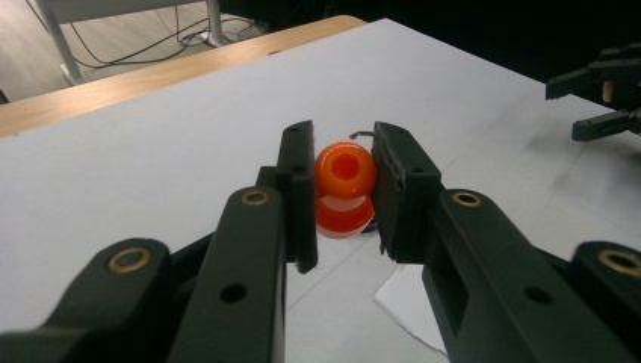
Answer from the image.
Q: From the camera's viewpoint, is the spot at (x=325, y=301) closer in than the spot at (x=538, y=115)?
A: Yes.
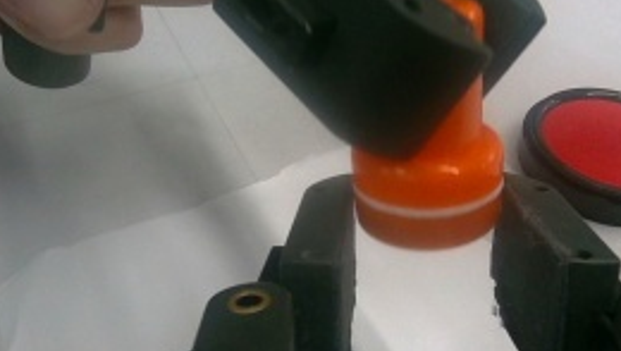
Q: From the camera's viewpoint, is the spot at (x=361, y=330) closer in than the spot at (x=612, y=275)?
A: No.
